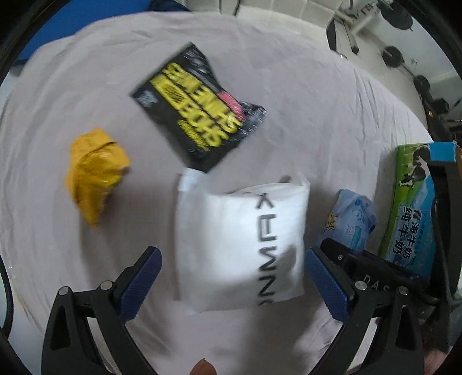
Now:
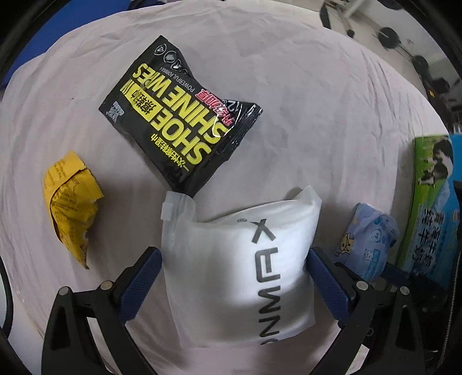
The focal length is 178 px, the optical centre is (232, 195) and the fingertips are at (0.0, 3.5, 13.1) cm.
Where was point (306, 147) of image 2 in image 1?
[299, 144]
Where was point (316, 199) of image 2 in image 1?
[306, 182]
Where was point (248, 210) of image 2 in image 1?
[251, 187]
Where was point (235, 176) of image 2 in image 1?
[242, 160]
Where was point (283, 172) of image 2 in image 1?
[279, 162]
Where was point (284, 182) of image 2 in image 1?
[279, 170]
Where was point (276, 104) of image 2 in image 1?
[277, 108]
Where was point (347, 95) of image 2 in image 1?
[336, 105]
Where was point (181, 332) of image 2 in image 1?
[186, 300]
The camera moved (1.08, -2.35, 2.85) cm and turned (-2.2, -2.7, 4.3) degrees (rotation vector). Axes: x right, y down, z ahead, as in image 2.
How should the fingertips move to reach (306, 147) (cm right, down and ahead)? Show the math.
In image 1: (299, 144)
Lens distortion: too large to triangulate
Depth by eye: about 11.9 cm
Right of the camera: about 5.4 cm
Down from the camera: about -3.5 cm
From the fingertips = (right, down, depth) - fingertips = (5.4, -3.5, 11.9) - (0.0, 3.5, 13.1) = (5.4, -7.0, -1.2) cm
Between the fingers? no
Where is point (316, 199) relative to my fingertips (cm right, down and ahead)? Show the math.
In image 1: (306, 182)
Lens distortion: small
Corrected for the turn = (306, 182) rotated by (2.2, 2.7, -4.3) degrees = (315, 169)
Shift in y = 169 - 199 = -30 px
Pixels from centre = 169 - 195 = -26 px
Depth = (focal length * move down - pixels from centre * move ahead) / shift = (178 * (-2.35) - (-26) * 2.85) / (-30) = (-418.3 - (-74.1)) / (-30) = -344.2 / (-30) = 11.5 cm
Right of the camera: about 5.9 cm
Down from the camera: about 0.3 cm
From the fingertips = (right, down, depth) - fingertips = (5.9, 0.3, 11.5) - (0.0, 3.5, 13.1) = (5.9, -3.2, -1.6) cm
Between the fingers? no
